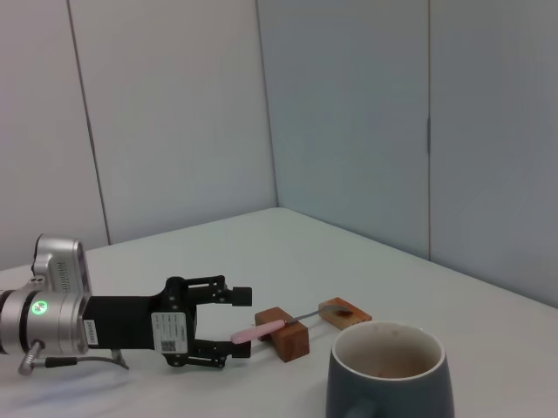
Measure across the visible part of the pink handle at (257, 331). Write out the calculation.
Real size ~ 5.8 cm
Edge pixels: (231, 340), (284, 323)
Size in pixels = sqrt((284 - 231)**2 + (340 - 323)**2) = 56 px
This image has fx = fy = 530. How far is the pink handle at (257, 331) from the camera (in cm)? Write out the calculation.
Distance = focal length * real size / size in pixels = 530 * 5.8 / 56 = 54.9 cm
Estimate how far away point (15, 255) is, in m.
0.88
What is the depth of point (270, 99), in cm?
102.0
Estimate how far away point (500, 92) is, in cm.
59.0
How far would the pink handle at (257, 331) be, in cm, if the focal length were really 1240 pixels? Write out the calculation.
Distance = focal length * real size / size in pixels = 1240 * 5.8 / 56 = 128.4 cm
